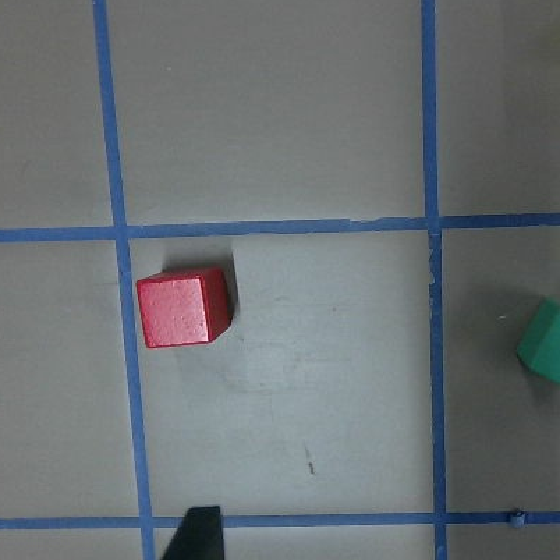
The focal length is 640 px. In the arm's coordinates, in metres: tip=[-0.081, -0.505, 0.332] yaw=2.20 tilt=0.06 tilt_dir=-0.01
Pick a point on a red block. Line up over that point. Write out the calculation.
Red block: at (183, 304)
Spot straight below the gripper: (395, 294)
Offset right in the image ~ -0.144 m
Offset up in the image ~ 0.005 m
Image right, in the arm's axes = (cos(yaw), sin(yaw)) = (cos(2.20), sin(2.20)) = (-0.589, 0.808)
Image up, in the arm's axes = (-sin(yaw), cos(yaw)) = (-0.808, -0.589)
Move = offset right * image right + offset up * image up = -0.144 * (-0.589, 0.808) + 0.005 * (-0.808, -0.589) = (0.081, -0.119) m
Target = tip + move = (-0.081, -0.505) + (0.081, -0.119) = (0.000, -0.624) m
Length of the move = sqrt(0.081**2 + (-0.119)**2) = 0.144 m
Lined up before the move (within 0.02 m)? 0.144 >= 0.02, so no
